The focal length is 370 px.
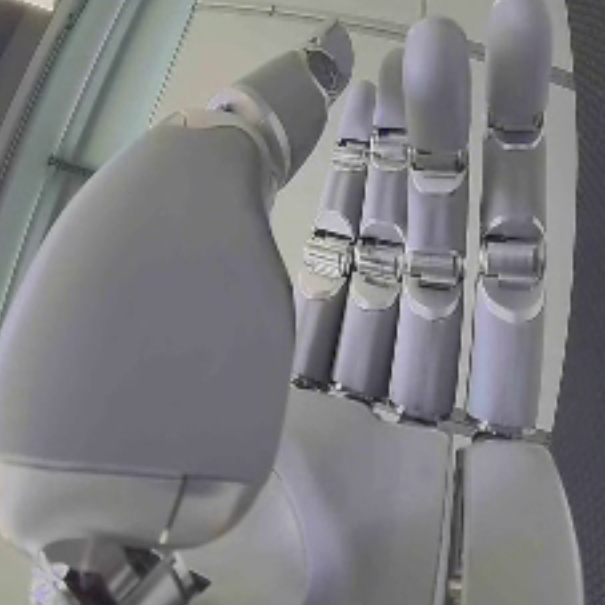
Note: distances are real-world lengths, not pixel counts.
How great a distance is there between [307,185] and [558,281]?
76.6 centimetres

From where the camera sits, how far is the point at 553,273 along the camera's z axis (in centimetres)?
92.9

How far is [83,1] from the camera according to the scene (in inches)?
53.23

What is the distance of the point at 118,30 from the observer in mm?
1512

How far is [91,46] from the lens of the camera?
4.909 ft

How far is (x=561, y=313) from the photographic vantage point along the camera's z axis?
0.919m

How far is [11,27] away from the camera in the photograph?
1.207 metres

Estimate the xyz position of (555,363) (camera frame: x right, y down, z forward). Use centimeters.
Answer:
(70.9, 17.6, 91.3)

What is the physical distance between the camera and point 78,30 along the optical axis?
1.385 metres

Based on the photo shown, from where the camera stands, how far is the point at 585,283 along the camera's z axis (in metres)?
0.297

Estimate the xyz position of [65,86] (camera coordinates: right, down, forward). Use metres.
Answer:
(-1.217, -0.828, 1.440)

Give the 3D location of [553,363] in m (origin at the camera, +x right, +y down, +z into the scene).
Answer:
(0.704, 0.176, 0.919)

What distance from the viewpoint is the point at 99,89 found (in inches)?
59.57
